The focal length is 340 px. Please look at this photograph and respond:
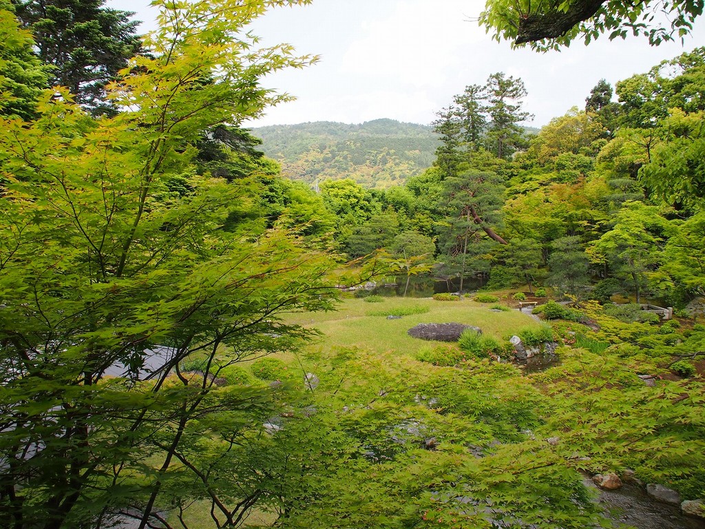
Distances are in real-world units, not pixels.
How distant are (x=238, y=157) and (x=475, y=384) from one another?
13415 millimetres

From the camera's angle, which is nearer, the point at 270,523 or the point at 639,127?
the point at 270,523

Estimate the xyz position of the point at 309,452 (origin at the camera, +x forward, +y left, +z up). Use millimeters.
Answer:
(2678, 341, -1489)

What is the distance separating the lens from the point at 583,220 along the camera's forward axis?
15.9 m

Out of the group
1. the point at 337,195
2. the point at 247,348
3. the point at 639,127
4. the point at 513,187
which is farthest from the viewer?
the point at 337,195

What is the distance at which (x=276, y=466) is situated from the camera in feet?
8.23

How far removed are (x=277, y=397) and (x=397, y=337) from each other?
27.0ft

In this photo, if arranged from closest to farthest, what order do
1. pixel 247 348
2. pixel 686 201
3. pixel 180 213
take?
1. pixel 180 213
2. pixel 247 348
3. pixel 686 201

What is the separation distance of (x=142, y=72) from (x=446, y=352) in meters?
7.92

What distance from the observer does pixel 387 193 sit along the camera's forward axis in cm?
2756

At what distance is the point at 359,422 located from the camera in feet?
10.6

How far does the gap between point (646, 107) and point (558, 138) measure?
31.4 ft

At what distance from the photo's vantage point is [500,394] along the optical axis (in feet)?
13.0

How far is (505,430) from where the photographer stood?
3541 millimetres

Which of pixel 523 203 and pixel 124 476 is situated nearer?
pixel 124 476

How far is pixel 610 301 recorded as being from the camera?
13.5 metres

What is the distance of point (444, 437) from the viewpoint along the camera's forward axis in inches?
121

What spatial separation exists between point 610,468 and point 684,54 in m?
20.8

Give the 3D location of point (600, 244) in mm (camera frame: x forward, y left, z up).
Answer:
(11398, -8361, 663)

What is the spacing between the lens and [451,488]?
7.10 feet

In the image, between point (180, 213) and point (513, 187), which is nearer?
point (180, 213)

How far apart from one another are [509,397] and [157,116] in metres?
4.27

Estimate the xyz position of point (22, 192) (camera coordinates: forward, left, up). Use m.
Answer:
(1.96, 1.91, 0.42)
